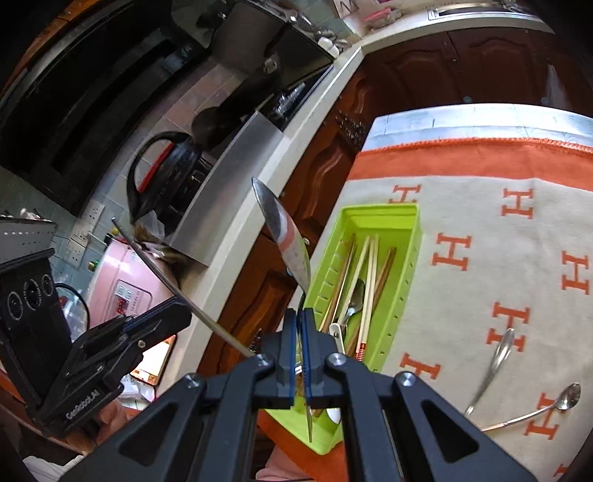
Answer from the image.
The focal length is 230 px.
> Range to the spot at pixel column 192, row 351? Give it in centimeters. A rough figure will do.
The estimated depth of the spot at pixel column 192, row 351 from the camera is 36 cm.
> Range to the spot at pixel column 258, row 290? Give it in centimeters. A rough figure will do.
The estimated depth of the spot at pixel column 258, row 290 from the camera is 46 cm.
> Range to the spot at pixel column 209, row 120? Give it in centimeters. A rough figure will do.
The estimated depth of the spot at pixel column 209, row 120 from the camera is 78 cm.
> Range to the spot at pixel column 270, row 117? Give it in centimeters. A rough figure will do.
The estimated depth of the spot at pixel column 270, row 117 from the camera is 56 cm.
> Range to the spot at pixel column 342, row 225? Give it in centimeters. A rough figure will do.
The estimated depth of the spot at pixel column 342, row 225 from the camera is 32 cm.
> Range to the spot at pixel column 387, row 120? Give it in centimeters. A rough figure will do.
The estimated depth of the spot at pixel column 387, row 120 from the camera is 42 cm.
